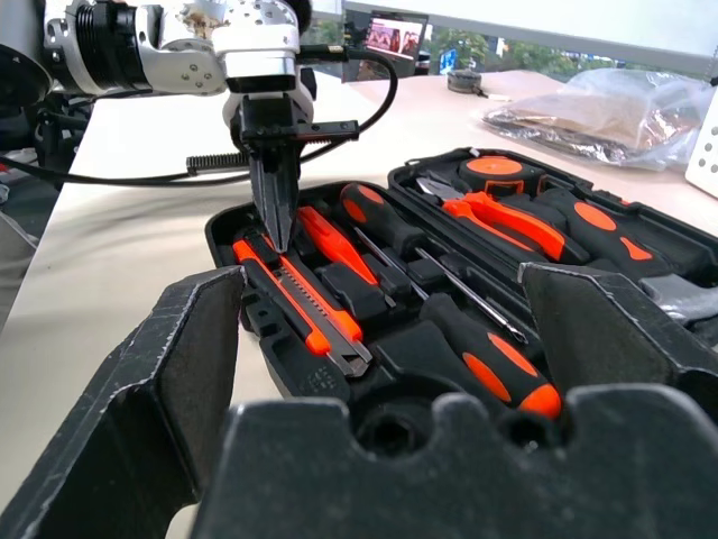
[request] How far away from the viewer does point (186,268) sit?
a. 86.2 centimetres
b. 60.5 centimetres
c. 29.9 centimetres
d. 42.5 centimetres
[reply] c. 29.9 centimetres
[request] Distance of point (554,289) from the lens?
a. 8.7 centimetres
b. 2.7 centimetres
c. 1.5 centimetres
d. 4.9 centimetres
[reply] a. 8.7 centimetres
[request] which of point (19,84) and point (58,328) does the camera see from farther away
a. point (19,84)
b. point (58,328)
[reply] a. point (19,84)
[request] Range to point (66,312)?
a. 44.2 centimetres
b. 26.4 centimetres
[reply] b. 26.4 centimetres
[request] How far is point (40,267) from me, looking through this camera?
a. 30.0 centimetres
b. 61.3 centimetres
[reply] a. 30.0 centimetres
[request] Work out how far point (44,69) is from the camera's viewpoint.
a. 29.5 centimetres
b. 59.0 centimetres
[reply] a. 29.5 centimetres
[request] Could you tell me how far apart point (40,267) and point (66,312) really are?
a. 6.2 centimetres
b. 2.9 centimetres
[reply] a. 6.2 centimetres
